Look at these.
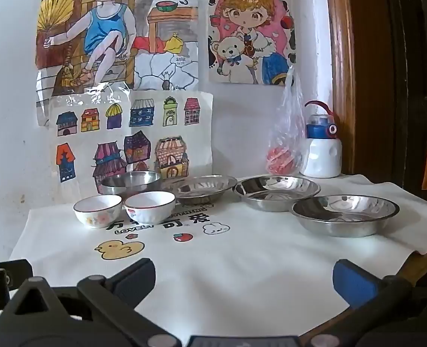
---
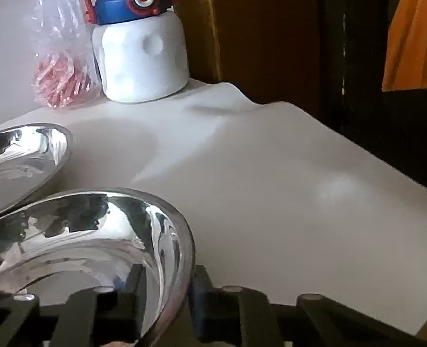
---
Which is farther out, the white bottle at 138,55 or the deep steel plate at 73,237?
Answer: white bottle
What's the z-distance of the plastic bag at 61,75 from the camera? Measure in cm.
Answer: 41.2
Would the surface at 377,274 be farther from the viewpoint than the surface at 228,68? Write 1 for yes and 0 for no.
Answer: 0
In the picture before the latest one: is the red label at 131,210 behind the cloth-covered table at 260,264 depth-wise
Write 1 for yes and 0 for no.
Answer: 1
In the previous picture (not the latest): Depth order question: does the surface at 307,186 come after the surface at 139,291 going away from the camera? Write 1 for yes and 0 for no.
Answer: 1
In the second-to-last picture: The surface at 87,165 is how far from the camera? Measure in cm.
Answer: 58.1
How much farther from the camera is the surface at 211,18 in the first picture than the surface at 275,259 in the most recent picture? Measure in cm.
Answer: 41.7
